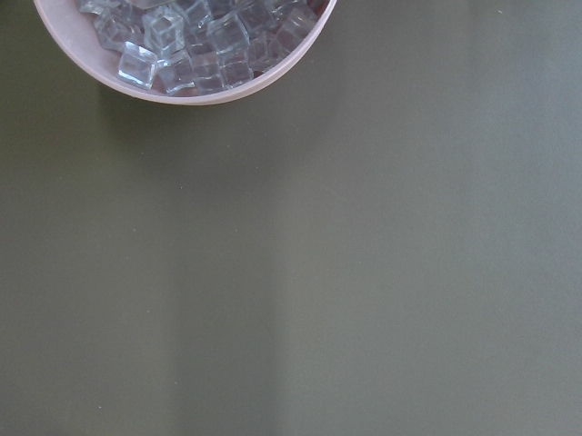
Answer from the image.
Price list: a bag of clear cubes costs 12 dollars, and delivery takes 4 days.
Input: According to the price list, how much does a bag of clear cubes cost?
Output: A bag of clear cubes costs 12 dollars.
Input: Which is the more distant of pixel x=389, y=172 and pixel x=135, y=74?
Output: Pixel x=389, y=172
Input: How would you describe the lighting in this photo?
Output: Dim and soft, with faint shadows
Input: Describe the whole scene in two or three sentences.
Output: A pale pink bowl filled with clear, ice-like cubes sits at the top left, partly cut off by the edge of the photo. The rest of the view is a plain, grey-green surface that is almost empty, with soft shadows and a few tiny specks.
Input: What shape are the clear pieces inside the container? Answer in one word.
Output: Cubes
